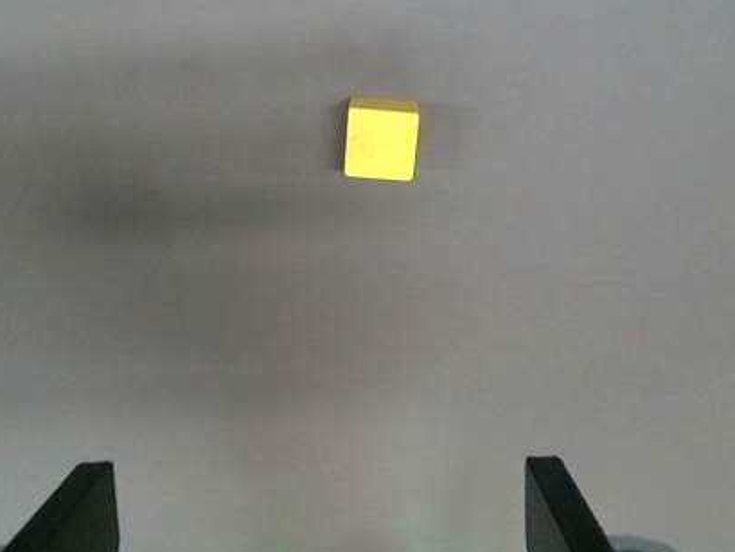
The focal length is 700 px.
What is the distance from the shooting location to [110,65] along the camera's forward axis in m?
0.509

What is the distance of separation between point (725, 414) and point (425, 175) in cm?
34.8

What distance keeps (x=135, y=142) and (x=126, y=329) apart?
16.7cm

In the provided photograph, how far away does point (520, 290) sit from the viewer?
577mm

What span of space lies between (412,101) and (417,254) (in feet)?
0.411

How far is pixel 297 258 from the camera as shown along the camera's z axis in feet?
1.872

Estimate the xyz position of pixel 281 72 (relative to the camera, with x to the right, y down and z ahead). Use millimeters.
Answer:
(-64, -152, 508)

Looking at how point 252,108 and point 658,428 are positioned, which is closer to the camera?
point 252,108

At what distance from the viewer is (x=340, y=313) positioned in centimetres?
59.1

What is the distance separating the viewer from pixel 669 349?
59.7cm

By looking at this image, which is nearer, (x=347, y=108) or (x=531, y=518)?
(x=531, y=518)

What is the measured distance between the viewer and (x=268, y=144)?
1.743ft

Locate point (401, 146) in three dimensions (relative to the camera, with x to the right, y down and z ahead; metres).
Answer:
(0.024, -0.090, 0.477)

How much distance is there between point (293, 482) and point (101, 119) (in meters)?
0.369

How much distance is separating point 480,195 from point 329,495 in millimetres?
323

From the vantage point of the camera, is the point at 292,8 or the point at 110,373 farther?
the point at 110,373

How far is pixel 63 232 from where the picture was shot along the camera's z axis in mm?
567

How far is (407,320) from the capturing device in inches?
23.31

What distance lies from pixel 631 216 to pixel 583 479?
0.847 ft

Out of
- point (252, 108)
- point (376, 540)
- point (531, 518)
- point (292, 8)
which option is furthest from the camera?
point (376, 540)

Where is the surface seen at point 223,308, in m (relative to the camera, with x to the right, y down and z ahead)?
(-0.121, 0.027, 0.592)

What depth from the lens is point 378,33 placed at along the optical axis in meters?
0.494

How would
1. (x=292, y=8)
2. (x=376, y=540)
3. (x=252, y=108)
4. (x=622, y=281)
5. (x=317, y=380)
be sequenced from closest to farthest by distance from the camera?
1. (x=292, y=8)
2. (x=252, y=108)
3. (x=622, y=281)
4. (x=317, y=380)
5. (x=376, y=540)
